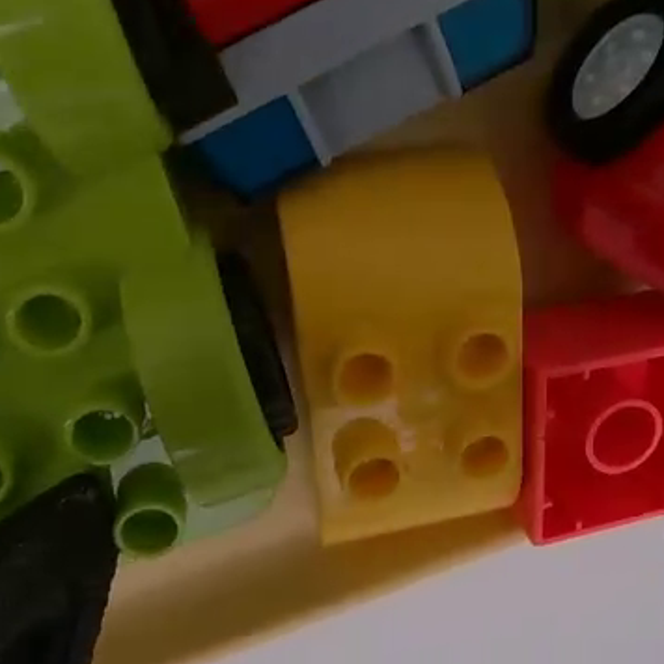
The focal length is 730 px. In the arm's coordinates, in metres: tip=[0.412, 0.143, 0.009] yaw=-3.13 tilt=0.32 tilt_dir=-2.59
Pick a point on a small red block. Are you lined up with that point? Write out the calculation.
Small red block: at (623, 422)
Going straight down, the gripper lands at: (370, 473)
Offset right in the picture ≈ 0.043 m
Offset up in the picture ≈ 0.001 m
Picture right, in the arm's axes = (cos(yaw), sin(yaw)) = (cos(-3.13), sin(-3.13)) = (-1.000, -0.012)
Picture up, in the arm's axes = (-sin(yaw), cos(yaw)) = (0.012, -1.000)
Move = offset right · picture right + offset up · picture up = 0.043 · (-1.000, -0.012) + 0.001 · (0.012, -1.000) = (-0.043, -0.002) m
Goal = tip + move = (0.412, 0.143) + (-0.043, -0.002) = (0.369, 0.141) m
Distance to move = √((-0.043)² + (-0.002)²) = 0.043 m
Lined up (within 0.02 m)? 0.043 ≥ 0.02, so no
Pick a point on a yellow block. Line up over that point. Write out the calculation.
Yellow block: at (403, 342)
Going straight down, the gripper lands at: (370, 473)
Offset right in the picture ≈ 0.005 m
Offset up in the picture ≈ 0.019 m
Picture right, in the arm's axes = (cos(yaw), sin(yaw)) = (cos(-3.13), sin(-3.13)) = (-1.000, -0.012)
Picture up, in the arm's axes = (-sin(yaw), cos(yaw)) = (0.012, -1.000)
Move = offset right · picture right + offset up · picture up = 0.005 · (-1.000, -0.012) + 0.019 · (0.012, -1.000) = (-0.005, -0.019) m
Goal = tip + move = (0.412, 0.143) + (-0.005, -0.019) = (0.407, 0.124) m
Distance to move = √((-0.005)² + (-0.019)²) = 0.01965 m
Lined up before moving (within 0.02 m)? 0.01965 < 0.02, so yes
